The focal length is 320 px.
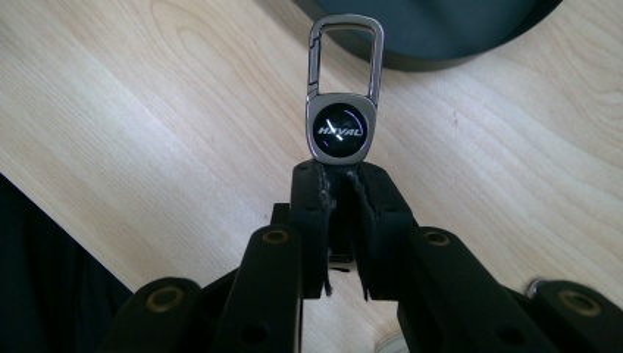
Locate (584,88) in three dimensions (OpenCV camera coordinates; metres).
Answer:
(0.159, -0.051, 0.184)

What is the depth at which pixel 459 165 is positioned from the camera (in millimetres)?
189

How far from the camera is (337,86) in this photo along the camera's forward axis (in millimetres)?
185

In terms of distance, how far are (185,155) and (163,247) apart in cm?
5.8

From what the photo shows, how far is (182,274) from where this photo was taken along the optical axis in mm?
196

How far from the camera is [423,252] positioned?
0.068 meters

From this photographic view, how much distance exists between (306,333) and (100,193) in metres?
0.152

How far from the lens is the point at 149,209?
192 millimetres

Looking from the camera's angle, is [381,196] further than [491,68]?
No

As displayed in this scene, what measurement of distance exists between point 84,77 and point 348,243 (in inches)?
7.38

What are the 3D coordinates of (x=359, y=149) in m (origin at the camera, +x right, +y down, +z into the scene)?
(0.013, -0.007, 0.083)

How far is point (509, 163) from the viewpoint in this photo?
0.189 m

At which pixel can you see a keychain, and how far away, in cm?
(341, 103), 7.9 cm

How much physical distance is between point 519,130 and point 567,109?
30mm

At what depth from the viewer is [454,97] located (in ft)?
0.606

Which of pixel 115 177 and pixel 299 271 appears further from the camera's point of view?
pixel 115 177

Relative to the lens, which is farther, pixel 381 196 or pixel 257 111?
pixel 257 111

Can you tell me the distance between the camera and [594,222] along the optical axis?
0.631 ft
